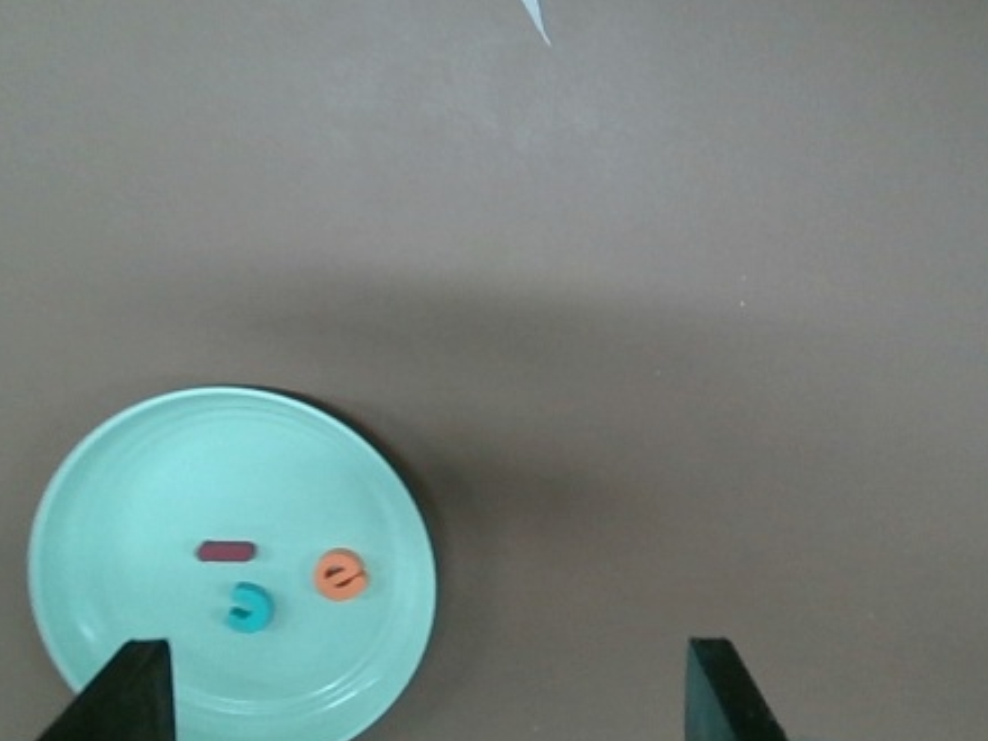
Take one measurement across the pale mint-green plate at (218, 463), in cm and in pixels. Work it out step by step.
Physical span ≈ 19.7 cm
Edges: (63, 462), (406, 684)
Span in the image = √((406 - 63)² + (684 - 462)²) = 409 px
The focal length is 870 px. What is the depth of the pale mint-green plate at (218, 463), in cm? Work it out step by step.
Distance from the camera = focal length × physical span / span in the image = 870 × 19.7 / 409 = 41.9 cm
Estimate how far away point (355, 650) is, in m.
0.441
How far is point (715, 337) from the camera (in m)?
0.426
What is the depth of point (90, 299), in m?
0.425
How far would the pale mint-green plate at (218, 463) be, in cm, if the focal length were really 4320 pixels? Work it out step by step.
Distance from the camera = focal length × physical span / span in the image = 4320 × 19.7 / 409 = 208.1 cm
